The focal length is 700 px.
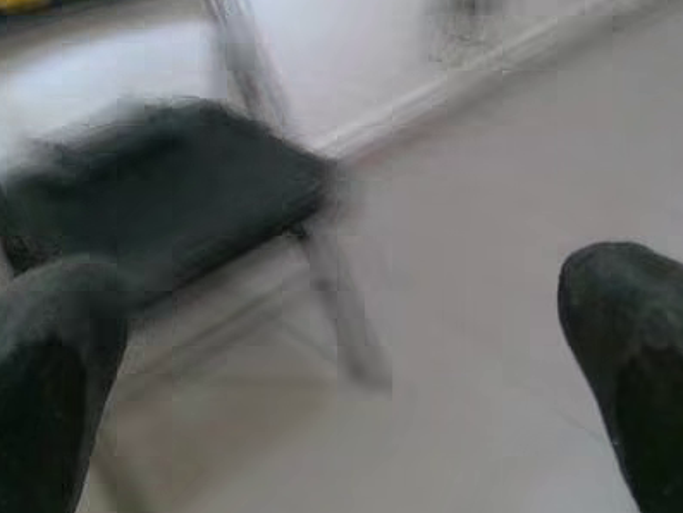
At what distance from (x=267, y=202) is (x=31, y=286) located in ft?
2.611

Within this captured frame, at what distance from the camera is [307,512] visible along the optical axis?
3.075 ft

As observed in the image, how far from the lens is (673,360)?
76 millimetres

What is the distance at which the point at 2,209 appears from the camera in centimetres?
88.2

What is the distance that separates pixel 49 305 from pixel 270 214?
0.794 meters

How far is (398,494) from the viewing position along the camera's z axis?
94.9 centimetres

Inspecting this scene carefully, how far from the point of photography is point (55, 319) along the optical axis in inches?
3.03

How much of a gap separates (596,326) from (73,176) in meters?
0.910

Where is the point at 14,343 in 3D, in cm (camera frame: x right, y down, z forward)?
(-3.4, 0.9, 7.0)

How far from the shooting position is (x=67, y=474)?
80 millimetres

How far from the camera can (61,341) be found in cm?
7.6

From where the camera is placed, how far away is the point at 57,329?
76 millimetres

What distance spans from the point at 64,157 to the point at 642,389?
95.3 cm

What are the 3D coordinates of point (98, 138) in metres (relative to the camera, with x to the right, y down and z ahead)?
(-0.351, -0.170, 0.978)

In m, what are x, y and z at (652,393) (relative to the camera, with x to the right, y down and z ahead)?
(0.034, 0.015, 0.080)

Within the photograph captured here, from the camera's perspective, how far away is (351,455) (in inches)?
39.30
